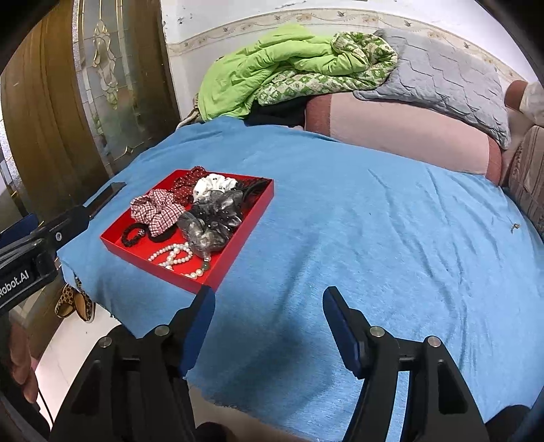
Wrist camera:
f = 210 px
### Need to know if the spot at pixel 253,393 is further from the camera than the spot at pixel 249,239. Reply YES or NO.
NO

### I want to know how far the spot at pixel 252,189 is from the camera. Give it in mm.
334

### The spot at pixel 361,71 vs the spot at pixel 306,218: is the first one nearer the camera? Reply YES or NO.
NO

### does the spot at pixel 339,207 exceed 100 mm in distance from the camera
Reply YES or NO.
YES

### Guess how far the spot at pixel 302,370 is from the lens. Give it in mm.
168

